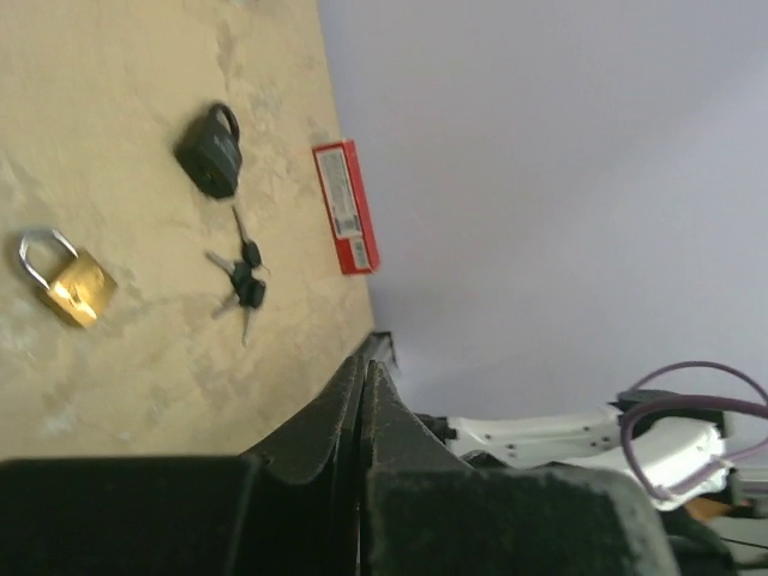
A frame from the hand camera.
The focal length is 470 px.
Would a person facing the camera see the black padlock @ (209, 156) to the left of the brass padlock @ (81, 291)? yes
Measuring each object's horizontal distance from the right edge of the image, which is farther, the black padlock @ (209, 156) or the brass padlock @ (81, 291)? the brass padlock
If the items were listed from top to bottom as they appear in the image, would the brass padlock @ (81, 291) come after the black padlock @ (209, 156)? yes
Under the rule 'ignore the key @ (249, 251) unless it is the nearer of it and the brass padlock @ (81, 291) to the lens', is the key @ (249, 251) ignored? yes
